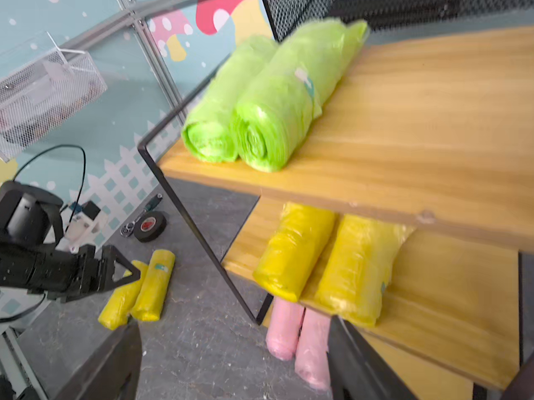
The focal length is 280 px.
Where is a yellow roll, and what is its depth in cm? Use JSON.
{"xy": [148, 307], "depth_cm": 54.1}
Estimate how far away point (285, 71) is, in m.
0.21
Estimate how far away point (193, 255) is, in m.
0.65
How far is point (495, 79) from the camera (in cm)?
18.9
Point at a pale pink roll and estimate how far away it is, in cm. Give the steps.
Pixel: (288, 311)
Edges: (269, 326), (298, 332)
Size in the image = sqrt((298 - 269)**2 + (332 - 326)**2) = 30 px
Actual size ~ 4.3 cm
Distance from the camera = focal length * actual size / size in the image = 280 * 4.3 / 30 = 40.1 cm
